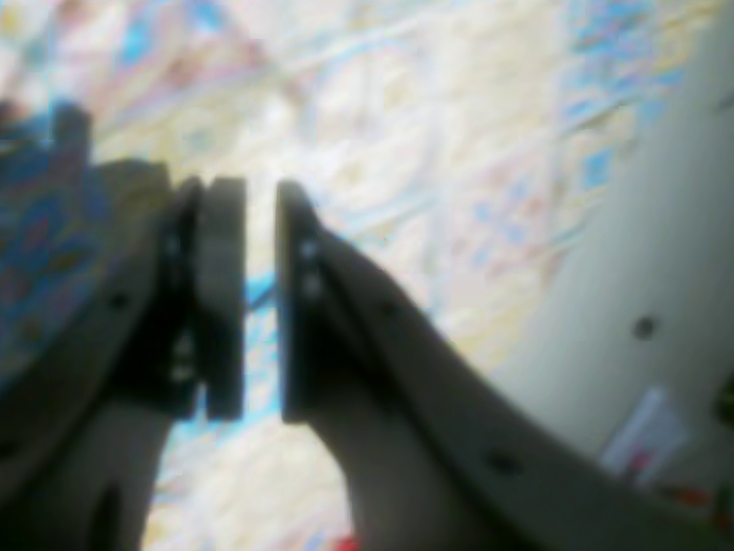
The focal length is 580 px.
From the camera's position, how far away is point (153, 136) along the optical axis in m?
0.21

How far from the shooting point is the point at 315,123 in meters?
0.26

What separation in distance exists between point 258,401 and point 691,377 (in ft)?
1.81

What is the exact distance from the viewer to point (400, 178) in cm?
30.9

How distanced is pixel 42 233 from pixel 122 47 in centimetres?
7.6

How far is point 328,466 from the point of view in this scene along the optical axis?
36.6 centimetres

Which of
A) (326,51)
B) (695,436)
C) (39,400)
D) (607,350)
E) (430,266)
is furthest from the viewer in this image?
(695,436)

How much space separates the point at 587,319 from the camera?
0.50 metres

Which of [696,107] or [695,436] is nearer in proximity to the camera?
[696,107]

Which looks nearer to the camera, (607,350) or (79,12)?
(79,12)

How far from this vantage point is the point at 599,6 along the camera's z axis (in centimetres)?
35.8

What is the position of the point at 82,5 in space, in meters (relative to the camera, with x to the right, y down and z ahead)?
(-0.098, -0.094, 0.180)

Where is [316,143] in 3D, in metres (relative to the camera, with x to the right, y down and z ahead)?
(-0.024, -0.061, 0.265)

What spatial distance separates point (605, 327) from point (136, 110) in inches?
16.97

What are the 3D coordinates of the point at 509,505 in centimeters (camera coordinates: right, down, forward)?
(1.2, 2.1, 5.6)

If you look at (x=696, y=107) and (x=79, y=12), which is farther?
(x=696, y=107)

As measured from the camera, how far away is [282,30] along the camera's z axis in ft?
0.76

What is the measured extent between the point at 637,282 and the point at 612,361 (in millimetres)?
76

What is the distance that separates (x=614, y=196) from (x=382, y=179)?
222 millimetres

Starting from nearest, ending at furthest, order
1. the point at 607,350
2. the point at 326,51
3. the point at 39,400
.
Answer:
1. the point at 39,400
2. the point at 326,51
3. the point at 607,350

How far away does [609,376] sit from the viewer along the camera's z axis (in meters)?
0.56

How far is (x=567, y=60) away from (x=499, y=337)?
0.601 ft

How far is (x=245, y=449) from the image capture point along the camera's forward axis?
0.31 m
